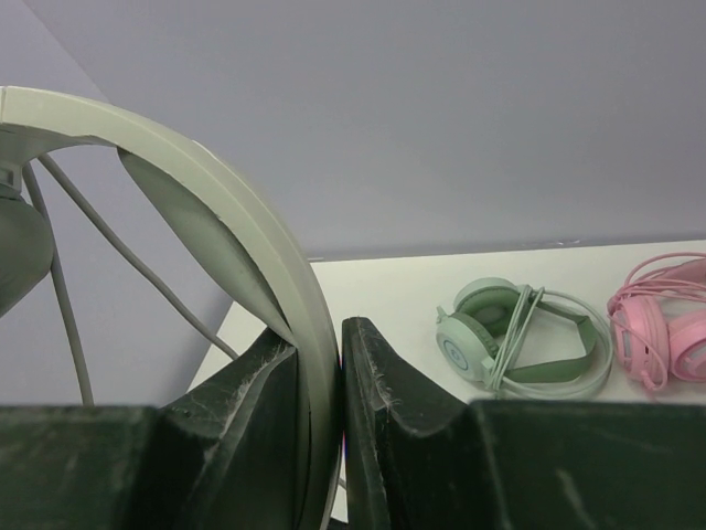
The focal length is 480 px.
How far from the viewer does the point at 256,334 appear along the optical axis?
3.215 feet

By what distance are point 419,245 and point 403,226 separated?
0.183ft

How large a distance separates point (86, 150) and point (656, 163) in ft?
2.928

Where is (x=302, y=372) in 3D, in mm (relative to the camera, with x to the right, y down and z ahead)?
(-12, 25, 110)

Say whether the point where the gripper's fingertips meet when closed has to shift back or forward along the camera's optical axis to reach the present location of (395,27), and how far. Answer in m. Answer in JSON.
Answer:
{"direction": "forward", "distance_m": 0.464}

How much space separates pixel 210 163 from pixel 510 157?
2.224ft

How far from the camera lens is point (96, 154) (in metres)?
0.830

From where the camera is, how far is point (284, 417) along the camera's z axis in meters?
0.085

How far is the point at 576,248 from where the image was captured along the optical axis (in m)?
0.803

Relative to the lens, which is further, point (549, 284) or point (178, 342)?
point (178, 342)

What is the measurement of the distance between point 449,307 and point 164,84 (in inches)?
24.29

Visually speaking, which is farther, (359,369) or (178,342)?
(178,342)

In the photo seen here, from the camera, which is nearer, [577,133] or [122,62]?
[577,133]

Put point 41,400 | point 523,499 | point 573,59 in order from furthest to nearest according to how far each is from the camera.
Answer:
point 41,400
point 573,59
point 523,499

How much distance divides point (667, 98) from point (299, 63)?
1.568 feet

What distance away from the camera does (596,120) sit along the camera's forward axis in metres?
0.636

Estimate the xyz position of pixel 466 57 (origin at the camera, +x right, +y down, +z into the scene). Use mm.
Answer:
(145, -266, 619)

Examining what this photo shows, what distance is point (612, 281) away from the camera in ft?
2.430

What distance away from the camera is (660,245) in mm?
746

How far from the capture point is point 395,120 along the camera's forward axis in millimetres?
723

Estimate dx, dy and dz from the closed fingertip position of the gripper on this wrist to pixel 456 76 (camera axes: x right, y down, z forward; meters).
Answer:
(0.147, -0.269, 0.494)

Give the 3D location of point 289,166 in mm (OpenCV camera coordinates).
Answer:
(-116, -179, 865)

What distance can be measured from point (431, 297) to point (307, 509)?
0.762m

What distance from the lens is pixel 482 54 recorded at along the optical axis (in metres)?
0.610

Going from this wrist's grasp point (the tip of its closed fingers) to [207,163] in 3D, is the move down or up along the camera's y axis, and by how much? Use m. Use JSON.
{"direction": "up", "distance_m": 0.041}

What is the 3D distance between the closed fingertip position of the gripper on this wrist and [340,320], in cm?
76.6

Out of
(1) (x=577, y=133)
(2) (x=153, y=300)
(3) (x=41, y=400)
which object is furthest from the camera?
(2) (x=153, y=300)
